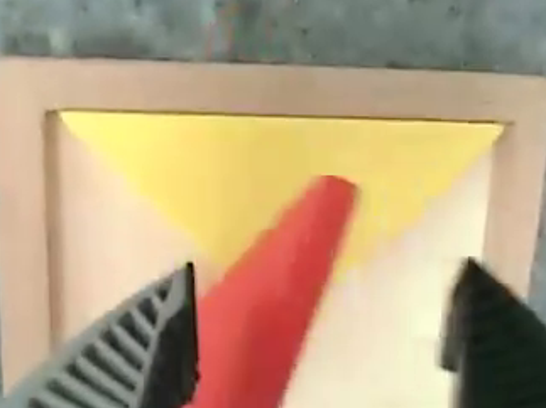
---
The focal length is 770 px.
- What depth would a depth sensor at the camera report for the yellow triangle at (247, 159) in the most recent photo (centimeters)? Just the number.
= 15.2
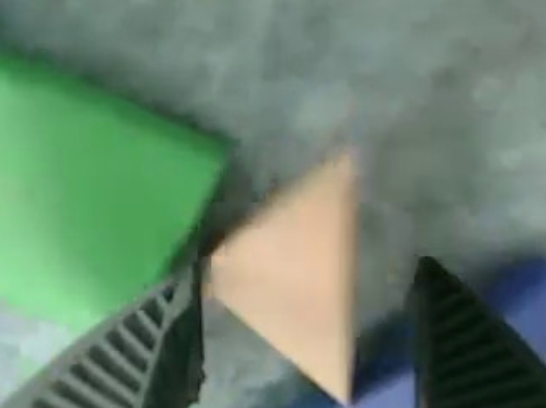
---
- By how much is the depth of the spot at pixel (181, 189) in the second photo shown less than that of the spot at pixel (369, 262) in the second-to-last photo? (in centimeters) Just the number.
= 5.5
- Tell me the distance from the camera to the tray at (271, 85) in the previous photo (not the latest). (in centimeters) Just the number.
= 15.0
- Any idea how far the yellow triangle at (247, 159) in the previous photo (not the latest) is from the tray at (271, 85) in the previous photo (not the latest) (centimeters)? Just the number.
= 1.5
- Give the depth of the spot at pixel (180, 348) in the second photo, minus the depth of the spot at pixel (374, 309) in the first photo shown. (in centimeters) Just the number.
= -5.9
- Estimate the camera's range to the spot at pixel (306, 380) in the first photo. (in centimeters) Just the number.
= 17.2
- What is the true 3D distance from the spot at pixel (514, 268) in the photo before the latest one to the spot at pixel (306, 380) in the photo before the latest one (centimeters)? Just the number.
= 5.2
